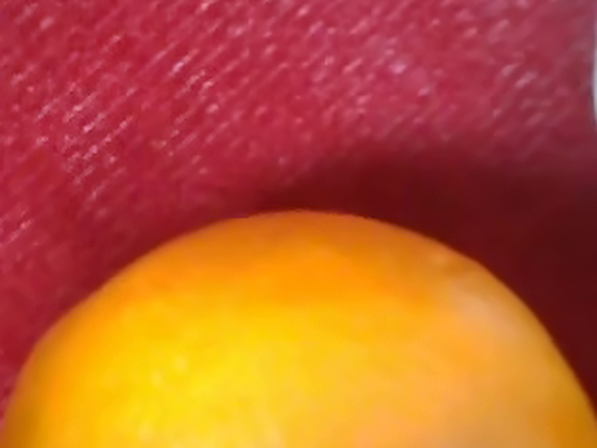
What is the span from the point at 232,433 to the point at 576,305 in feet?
0.274

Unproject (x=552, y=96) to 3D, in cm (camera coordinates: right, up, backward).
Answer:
(3.6, 1.8, -16.9)

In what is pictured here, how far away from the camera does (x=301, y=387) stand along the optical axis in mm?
110

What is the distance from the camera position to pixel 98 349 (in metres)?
0.118

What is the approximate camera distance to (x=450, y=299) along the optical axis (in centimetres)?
12.2

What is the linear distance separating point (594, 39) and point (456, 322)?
6.5 centimetres

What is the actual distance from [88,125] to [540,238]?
6.8 centimetres

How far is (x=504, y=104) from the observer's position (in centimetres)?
16.9

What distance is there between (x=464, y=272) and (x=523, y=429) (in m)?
0.021

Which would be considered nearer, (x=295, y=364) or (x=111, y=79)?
(x=295, y=364)

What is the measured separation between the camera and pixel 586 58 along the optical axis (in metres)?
0.168

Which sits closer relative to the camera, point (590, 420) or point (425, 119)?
point (590, 420)

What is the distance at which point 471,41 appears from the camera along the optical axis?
16.6 cm

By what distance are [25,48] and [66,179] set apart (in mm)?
18

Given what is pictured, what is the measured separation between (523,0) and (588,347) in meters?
0.053

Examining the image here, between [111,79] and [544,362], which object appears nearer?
[544,362]

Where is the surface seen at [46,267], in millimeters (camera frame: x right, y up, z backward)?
(-36, -6, -167)

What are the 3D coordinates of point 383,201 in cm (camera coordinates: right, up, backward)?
(1.2, 0.3, -17.0)

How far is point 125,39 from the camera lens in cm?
16.1

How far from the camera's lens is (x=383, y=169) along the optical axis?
0.554 feet

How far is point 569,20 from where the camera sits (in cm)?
16.7
